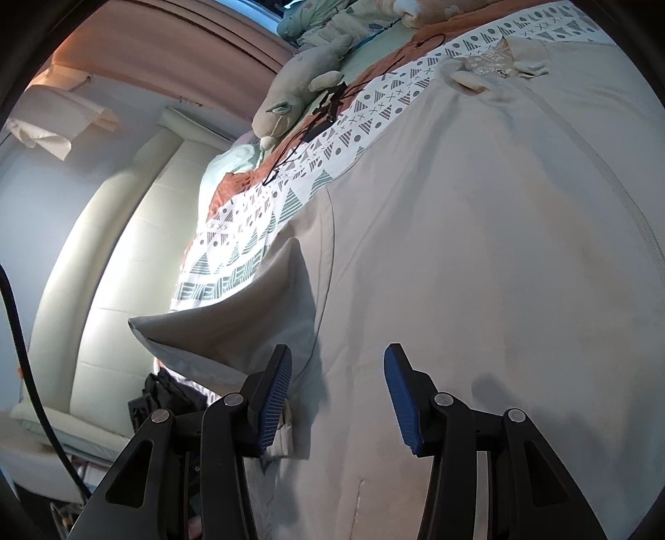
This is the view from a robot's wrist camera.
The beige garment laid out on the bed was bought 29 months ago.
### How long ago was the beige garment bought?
29 months ago

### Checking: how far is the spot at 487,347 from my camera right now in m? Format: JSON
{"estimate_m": 0.136}

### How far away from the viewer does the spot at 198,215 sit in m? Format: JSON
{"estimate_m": 1.042}

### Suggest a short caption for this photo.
Gripper over a beige garment on a bed

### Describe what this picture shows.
A two-jawed black gripper with blue pads points towards a beige garment spread out on a bed with a patterned cover, with soft toys and a cream padded headboard beyond.

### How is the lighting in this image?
Soft and uneven, with some shadows

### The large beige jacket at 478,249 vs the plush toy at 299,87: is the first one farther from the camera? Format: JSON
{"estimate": false}

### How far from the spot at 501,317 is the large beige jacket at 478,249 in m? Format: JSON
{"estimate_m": 0.055}

